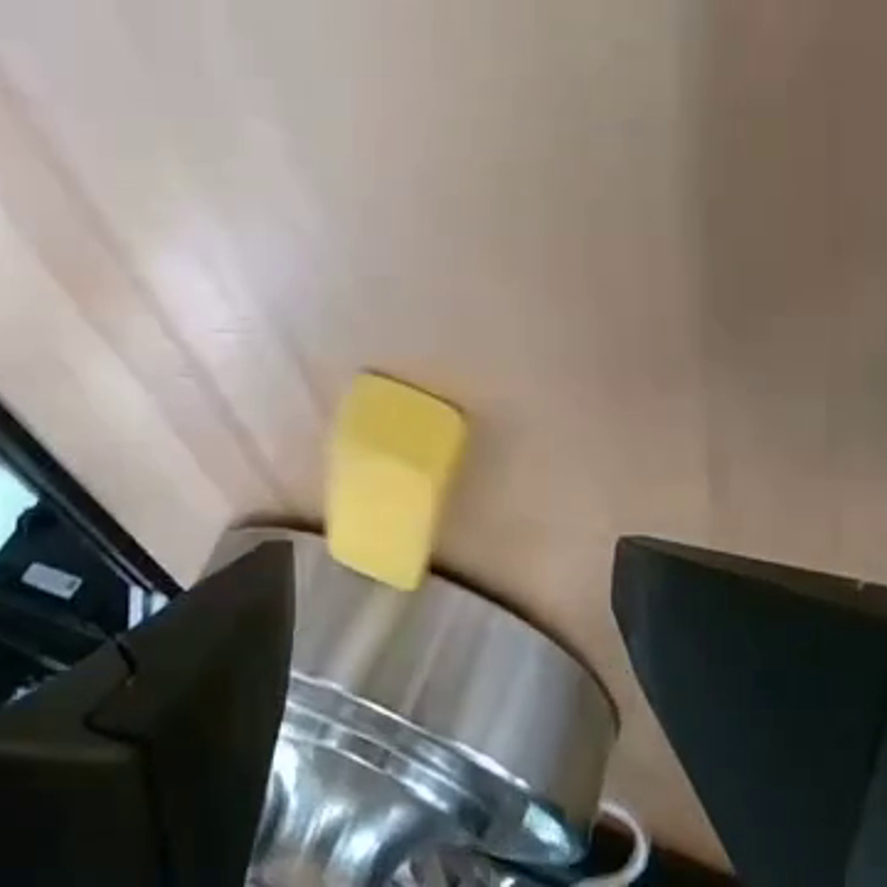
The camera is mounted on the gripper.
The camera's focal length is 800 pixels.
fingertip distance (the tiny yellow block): 1 inch
